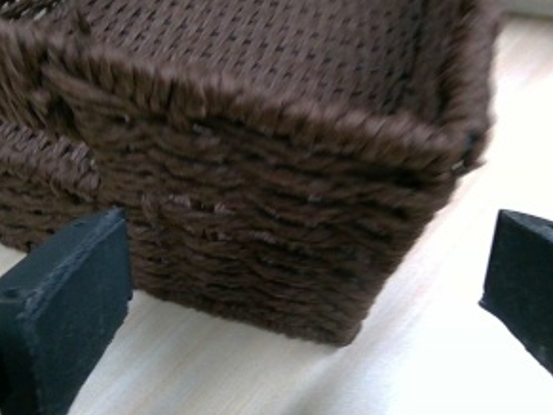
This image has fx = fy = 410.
Range to the point at x=225, y=324? No need to be exact.
Answer:
Approx. 18 cm
When you look at this photo, can you tell me which of the two, the point at x=8, y=282 or the point at x=548, y=400, is positioned farther away from the camera that took it?
Answer:
The point at x=548, y=400
What depth does the camera see the point at x=358, y=50 at? No need to be exact.
Answer:
Approx. 28 cm
the depth at the point at x=356, y=99? No need to be exact.
Answer:
Approx. 26 cm
Tell me: the point at x=381, y=256 or the point at x=411, y=339, which is nearer the camera?
Answer:
The point at x=381, y=256
Can you estimate how far the point at x=356, y=99 is from the point at x=411, y=339? No need to be exact.
Answer:
Approx. 15 cm
